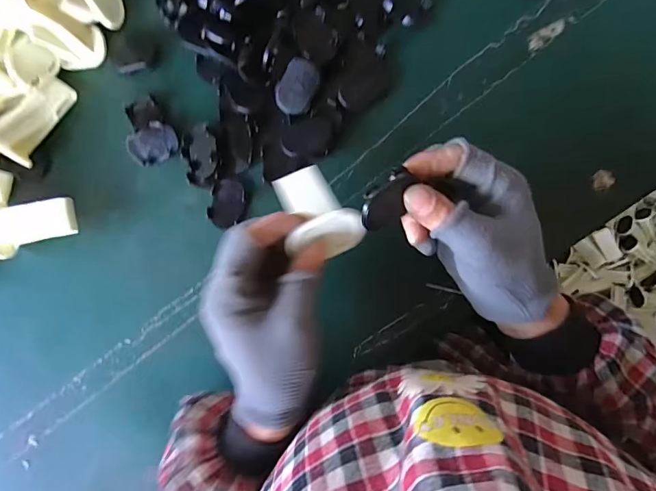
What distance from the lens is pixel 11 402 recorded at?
0.37m

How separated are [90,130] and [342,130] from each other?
0.23 m

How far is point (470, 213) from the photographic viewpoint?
24.0 cm

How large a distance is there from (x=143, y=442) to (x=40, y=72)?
33.4 centimetres

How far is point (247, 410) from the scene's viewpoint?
257 millimetres

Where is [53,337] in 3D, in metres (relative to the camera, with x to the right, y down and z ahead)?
(-0.249, 0.084, 0.373)

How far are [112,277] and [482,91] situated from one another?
0.36 m

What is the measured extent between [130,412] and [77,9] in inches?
13.30

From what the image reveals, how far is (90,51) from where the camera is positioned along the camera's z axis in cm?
36.4

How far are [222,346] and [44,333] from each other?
0.23 metres

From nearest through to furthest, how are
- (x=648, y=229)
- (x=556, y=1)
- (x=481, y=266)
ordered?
(x=481, y=266) < (x=556, y=1) < (x=648, y=229)

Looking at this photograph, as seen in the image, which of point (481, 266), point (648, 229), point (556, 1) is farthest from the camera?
point (648, 229)

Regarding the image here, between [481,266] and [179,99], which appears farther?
[179,99]

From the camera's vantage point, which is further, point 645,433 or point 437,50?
point 437,50

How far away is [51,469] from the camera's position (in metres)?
0.36

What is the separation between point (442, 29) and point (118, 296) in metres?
0.36

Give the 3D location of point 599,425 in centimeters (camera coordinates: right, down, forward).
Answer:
(18.5, 12.3, 26.8)

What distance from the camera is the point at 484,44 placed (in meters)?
0.34

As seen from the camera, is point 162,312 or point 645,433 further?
point 162,312

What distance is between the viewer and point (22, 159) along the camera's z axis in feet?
1.17

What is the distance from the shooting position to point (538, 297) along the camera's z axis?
25.3 cm

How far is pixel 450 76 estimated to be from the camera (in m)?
0.34

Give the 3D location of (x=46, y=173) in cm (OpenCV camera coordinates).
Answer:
(-25.4, -6.4, 37.6)
